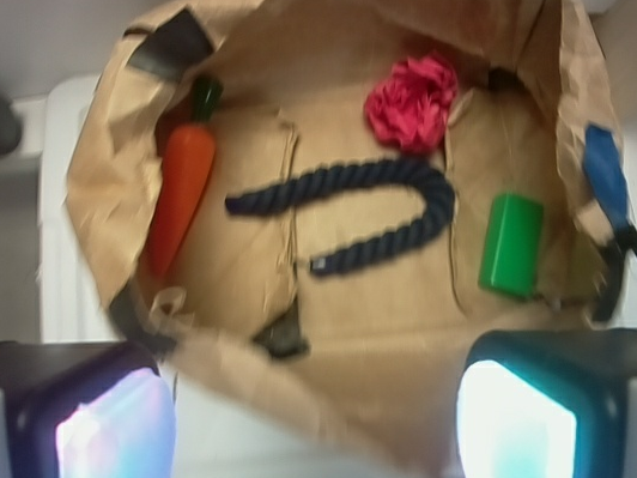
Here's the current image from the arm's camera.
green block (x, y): (x=511, y=244)
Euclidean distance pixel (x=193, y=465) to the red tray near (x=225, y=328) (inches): not found
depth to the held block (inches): held block not visible
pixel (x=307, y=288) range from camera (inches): 9.8
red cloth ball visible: Y
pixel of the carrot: (x=182, y=191)
